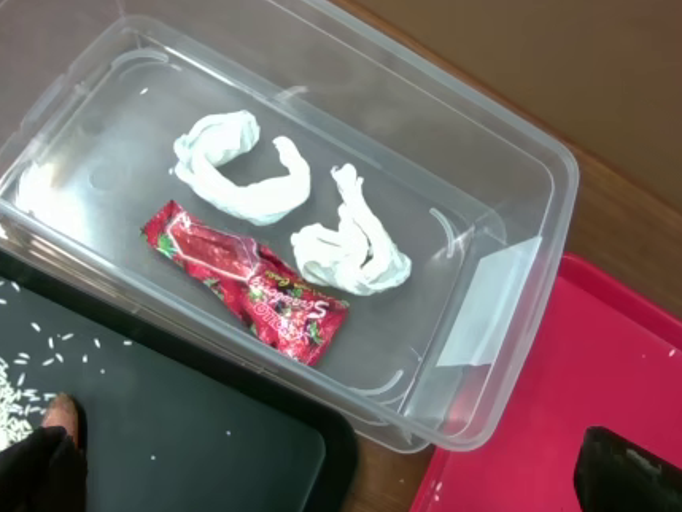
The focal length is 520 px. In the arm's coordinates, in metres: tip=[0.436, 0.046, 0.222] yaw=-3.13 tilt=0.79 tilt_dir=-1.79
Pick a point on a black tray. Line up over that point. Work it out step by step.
Black tray: pixel (221, 453)
Going straight down, the gripper lands at: (240, 441)
Offset right in the picture ≈ -0.010 m
Offset up in the picture ≈ -0.007 m
Picture right, in the arm's axes = (cos(yaw), sin(yaw)) = (cos(-3.13), sin(-3.13)) = (-1.000, -0.012)
Picture up, in the arm's axes = (-sin(yaw), cos(yaw)) = (0.012, -1.000)
Move = offset right · picture right + offset up · picture up = -0.010 · (-1.000, -0.012) + (-0.007) · (0.012, -1.000) = (0.010, 0.007) m
New position = tip + move = (0.436, 0.046) + (0.010, 0.007) = (0.446, 0.053) m
Length of the move = √(0.010² + 0.007²) = 0.012 m
Lined up before the move (within 0.02 m)? 0.012 < 0.02, so yes
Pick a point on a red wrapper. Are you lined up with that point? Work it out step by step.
Red wrapper: pixel (288, 312)
Going straight down, the gripper lands at: (240, 441)
Offset right in the picture ≈ 0.024 m
Offset up in the picture ≈ 0.078 m
Picture right, in the arm's axes = (cos(yaw), sin(yaw)) = (cos(-3.13), sin(-3.13)) = (-1.000, -0.012)
Picture up, in the arm's axes = (-sin(yaw), cos(yaw)) = (0.012, -1.000)
Move = offset right · picture right + offset up · picture up = 0.024 · (-1.000, -0.012) + 0.078 · (0.012, -1.000) = (-0.023, -0.078) m
New position = tip + move = (0.436, 0.046) + (-0.023, -0.078) = (0.413, -0.032) m
Length of the move = √((-0.023)² + (-0.078)²) = 0.081 m
Lined up (within 0.02 m)? 0.081 ≥ 0.02, so no
